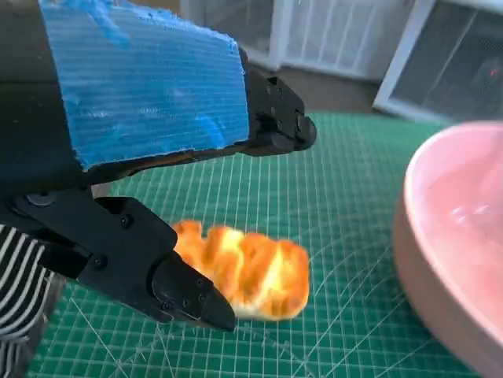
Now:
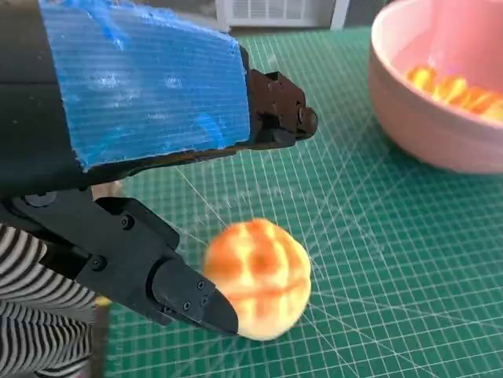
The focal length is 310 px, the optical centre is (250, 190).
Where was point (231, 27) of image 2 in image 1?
[281, 66]
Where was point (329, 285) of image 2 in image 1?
out of view
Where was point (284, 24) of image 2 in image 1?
[335, 70]
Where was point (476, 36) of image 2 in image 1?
out of view
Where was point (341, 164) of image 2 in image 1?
[336, 310]
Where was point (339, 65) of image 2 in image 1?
[367, 165]
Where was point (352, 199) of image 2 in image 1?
[338, 369]
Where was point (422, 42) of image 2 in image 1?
[471, 174]
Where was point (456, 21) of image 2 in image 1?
out of view
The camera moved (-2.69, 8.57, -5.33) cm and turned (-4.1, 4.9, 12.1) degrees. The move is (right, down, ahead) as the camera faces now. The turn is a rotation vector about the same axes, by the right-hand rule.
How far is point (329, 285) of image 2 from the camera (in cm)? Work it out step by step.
In image 1: out of view, so can't triangulate
Depth by eye ≈ 23.2 cm
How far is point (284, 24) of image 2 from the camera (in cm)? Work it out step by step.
In image 1: (335, 70)
Lens distortion: small
Corrected for the turn = (335, 70) rotated by (4.1, -4.9, -12.1) degrees = (280, 33)
Parallax in y = 33 − 24 = 9 px, too small to triangulate
Depth by eye ≈ 173.0 cm
